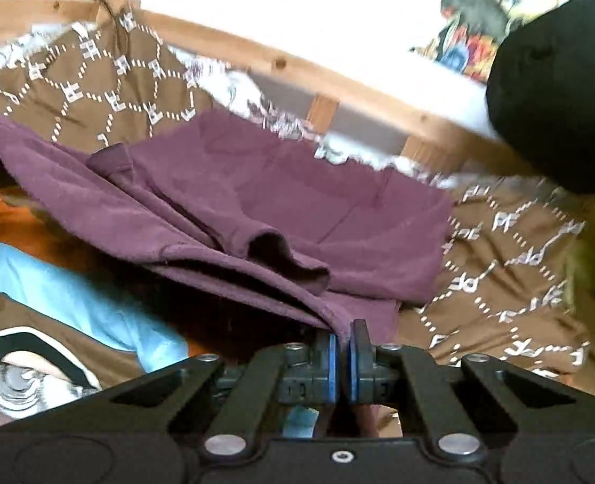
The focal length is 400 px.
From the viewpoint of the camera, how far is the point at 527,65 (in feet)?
1.344

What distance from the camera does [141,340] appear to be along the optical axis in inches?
10.27

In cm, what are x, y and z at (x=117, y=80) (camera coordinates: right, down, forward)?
(-28.3, -24.3, 53.6)

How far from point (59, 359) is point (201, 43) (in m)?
0.671

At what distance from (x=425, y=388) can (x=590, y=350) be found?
41.6 centimetres

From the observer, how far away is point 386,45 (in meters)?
0.700

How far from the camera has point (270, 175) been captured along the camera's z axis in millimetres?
556

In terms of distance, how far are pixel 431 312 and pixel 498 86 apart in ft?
1.046

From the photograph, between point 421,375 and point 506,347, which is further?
point 506,347

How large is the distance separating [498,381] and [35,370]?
29.4 centimetres

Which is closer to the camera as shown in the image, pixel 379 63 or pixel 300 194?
pixel 300 194

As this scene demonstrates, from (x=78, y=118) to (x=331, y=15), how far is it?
1.683 feet

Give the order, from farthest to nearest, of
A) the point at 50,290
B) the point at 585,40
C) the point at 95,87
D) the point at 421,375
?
1. the point at 95,87
2. the point at 585,40
3. the point at 50,290
4. the point at 421,375

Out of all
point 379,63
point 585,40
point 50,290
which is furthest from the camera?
point 379,63

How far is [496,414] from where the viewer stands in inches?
2.58

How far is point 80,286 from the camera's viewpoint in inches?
11.49

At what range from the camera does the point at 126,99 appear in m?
0.540

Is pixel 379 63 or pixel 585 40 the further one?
pixel 379 63

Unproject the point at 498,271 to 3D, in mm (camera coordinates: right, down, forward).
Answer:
(241, 36, 437)

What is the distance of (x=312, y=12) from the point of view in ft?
2.317

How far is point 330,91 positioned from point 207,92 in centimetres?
22.7

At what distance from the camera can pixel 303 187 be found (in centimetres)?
55.3

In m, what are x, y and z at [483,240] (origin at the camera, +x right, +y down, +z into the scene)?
(0.244, -0.001, 0.486)
